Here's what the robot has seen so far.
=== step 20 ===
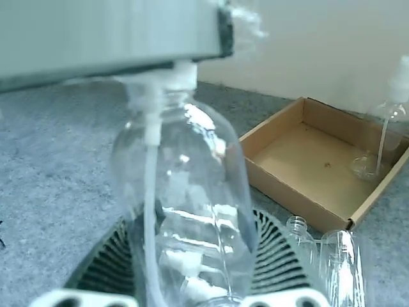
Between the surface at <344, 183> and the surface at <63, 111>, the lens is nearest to the surface at <344, 183>.
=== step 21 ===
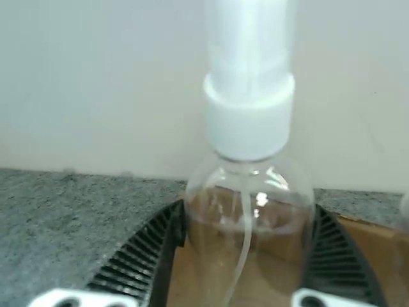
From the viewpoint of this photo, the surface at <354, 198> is 216 millimetres away.
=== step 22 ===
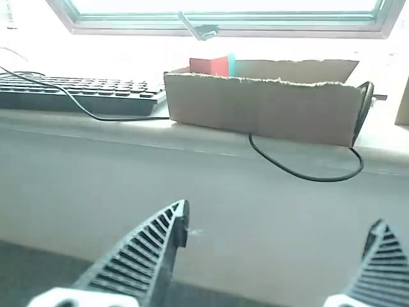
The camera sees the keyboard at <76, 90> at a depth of 352 millimetres.
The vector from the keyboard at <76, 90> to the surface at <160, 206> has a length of 182 millimetres.
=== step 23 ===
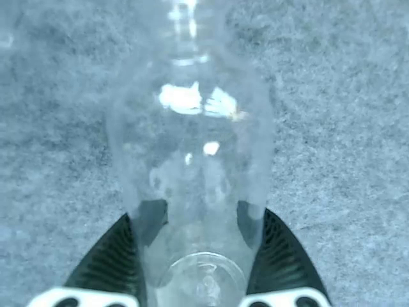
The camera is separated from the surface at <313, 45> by 138 millimetres.
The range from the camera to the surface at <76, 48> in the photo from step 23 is 131 millimetres.
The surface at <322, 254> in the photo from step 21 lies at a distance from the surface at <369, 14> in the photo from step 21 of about 147 millimetres.
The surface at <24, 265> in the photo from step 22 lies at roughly 490 millimetres from the camera.
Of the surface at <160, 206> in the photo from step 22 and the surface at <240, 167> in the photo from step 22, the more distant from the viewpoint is the surface at <160, 206> in the photo from step 22.
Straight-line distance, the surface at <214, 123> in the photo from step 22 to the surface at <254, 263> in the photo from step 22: 222 millimetres.
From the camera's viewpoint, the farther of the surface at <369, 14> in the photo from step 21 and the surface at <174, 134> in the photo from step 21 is the surface at <174, 134> in the photo from step 21.
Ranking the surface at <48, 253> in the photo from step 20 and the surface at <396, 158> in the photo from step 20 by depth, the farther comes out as the surface at <396, 158> in the photo from step 20.
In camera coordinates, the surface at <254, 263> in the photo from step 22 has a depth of 399 millimetres.
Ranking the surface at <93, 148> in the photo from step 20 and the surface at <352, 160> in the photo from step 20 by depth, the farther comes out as the surface at <93, 148> in the photo from step 20.
